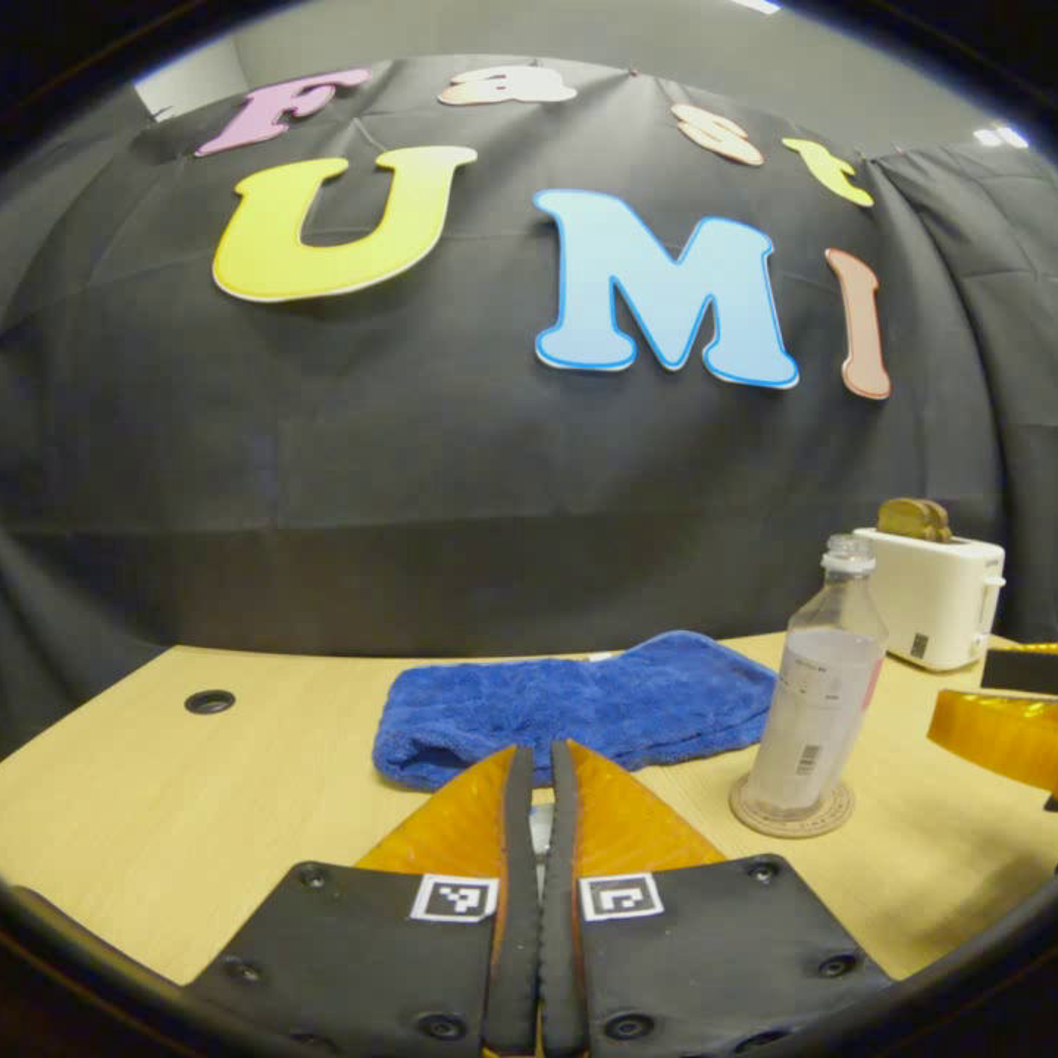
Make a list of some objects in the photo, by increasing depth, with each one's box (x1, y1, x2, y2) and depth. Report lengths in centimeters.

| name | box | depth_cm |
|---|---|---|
| clear plastic bottle | [742, 535, 888, 820] | 20.8 |
| round coaster | [729, 776, 855, 839] | 23.2 |
| blue towel | [373, 630, 776, 789] | 38.7 |
| yellow letter U | [213, 145, 478, 301] | 40.7 |
| blue letter M | [533, 190, 799, 389] | 51.3 |

